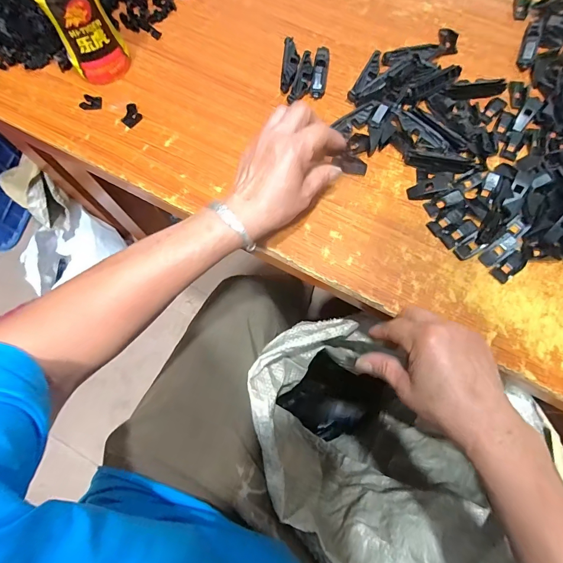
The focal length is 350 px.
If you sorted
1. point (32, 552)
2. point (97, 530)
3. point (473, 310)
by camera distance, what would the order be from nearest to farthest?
point (32, 552) < point (97, 530) < point (473, 310)

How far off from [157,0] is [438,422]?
2.021ft

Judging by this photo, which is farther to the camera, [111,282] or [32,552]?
[111,282]

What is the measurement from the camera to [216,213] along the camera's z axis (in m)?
0.316

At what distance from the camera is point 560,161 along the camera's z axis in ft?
1.257

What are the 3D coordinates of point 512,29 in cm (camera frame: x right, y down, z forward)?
(30.8, -33.5, 46.1)

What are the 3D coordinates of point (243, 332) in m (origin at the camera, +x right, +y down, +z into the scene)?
(-0.052, 0.070, 0.475)

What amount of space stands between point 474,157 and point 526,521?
1.148 feet

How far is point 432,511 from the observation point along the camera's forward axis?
0.437 meters

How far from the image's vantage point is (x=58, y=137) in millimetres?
419

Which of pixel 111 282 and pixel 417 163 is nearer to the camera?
pixel 111 282

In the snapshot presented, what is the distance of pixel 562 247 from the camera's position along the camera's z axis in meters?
0.361

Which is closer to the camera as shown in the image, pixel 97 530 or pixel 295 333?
pixel 97 530

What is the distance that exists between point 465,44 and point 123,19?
0.462m

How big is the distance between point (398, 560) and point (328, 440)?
421 millimetres

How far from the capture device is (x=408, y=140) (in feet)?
1.328

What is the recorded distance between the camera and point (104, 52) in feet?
1.366

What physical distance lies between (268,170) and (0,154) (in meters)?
0.996

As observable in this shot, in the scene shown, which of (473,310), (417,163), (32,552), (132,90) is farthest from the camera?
(132,90)

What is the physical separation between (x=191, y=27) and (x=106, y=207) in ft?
1.580

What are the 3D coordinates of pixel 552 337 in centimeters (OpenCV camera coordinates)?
(26.7, 5.5, 34.0)

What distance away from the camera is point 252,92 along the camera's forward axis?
441 millimetres

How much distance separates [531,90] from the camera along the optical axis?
1.397 ft
